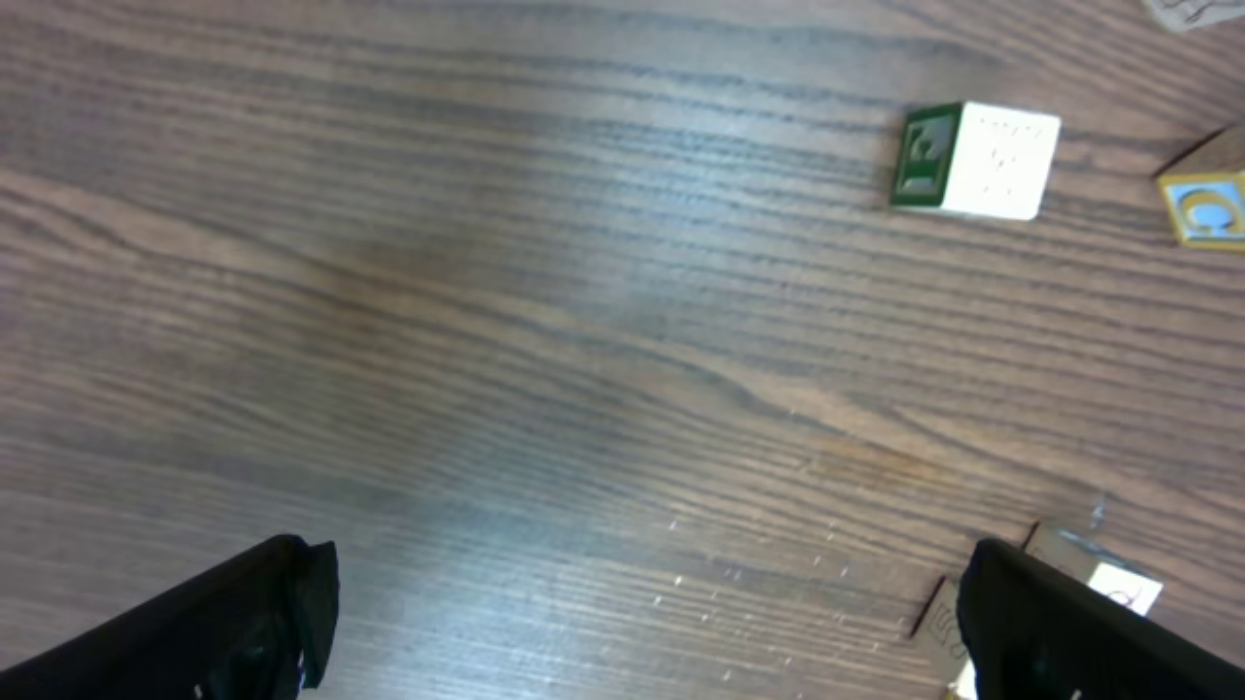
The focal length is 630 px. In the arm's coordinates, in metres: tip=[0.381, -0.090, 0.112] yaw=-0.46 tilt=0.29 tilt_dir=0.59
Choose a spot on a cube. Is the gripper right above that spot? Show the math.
Cube: pixel (1203, 181)
Spot straight below the gripper: (569, 381)
Offset right in the image ~ 0.207 m
Offset up in the image ~ 0.067 m
Image right, in the arm's axes = (cos(yaw), sin(yaw)) = (cos(-0.46), sin(-0.46)) = (0.896, -0.444)
Image up, in the arm's axes = (-sin(yaw), cos(yaw)) = (0.444, 0.896)
Move = offset right * image right + offset up * image up = 0.207 * (0.896, -0.444) + 0.067 * (0.444, 0.896) = (0.215, -0.032) m
Goal = tip + move = (0.381, -0.090) + (0.215, -0.032) = (0.596, -0.122) m
Length of the move = sqrt(0.215**2 + (-0.032)**2) = 0.217 m
Lined up (within 0.02 m)? 0.217 >= 0.02, so no
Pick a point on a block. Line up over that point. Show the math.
Block: pixel (979, 146)
Spot straight below the gripper: (569, 381)
Offset right in the image ~ 0.114 m
Offset up in the image ~ 0.074 m
Image right, in the arm's axes = (cos(yaw), sin(yaw)) = (cos(-0.46), sin(-0.46)) = (0.896, -0.444)
Image up, in the arm's axes = (-sin(yaw), cos(yaw)) = (0.444, 0.896)
Move = offset right * image right + offset up * image up = 0.114 * (0.896, -0.444) + 0.074 * (0.444, 0.896) = (0.135, 0.016) m
Goal = tip + move = (0.381, -0.090) + (0.135, 0.016) = (0.516, -0.074) m
Length of the move = sqrt(0.135**2 + 0.016**2) = 0.136 m
Already lined up (within 0.02 m)? 0.136 >= 0.02, so no
